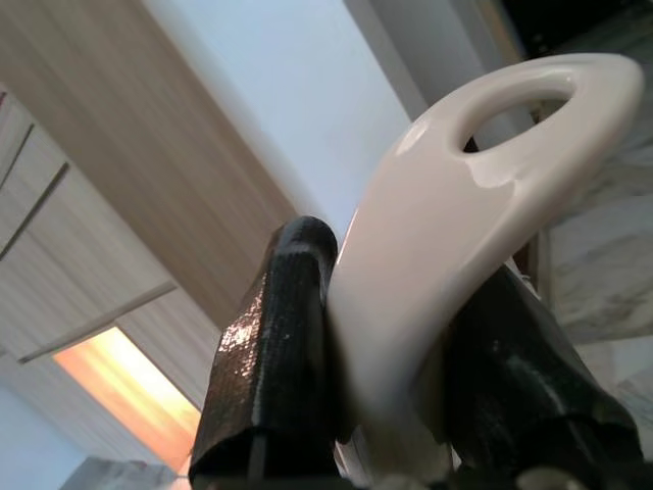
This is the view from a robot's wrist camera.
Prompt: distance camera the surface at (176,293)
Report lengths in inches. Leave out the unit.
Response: 36.1

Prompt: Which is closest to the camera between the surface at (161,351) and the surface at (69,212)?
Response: surface at (69,212)

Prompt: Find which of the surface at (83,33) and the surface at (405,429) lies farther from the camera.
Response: surface at (83,33)

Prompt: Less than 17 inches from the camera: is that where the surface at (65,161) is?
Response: No

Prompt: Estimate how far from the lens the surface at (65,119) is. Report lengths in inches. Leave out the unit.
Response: 33.5

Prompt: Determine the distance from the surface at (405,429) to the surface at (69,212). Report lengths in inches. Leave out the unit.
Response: 41.6

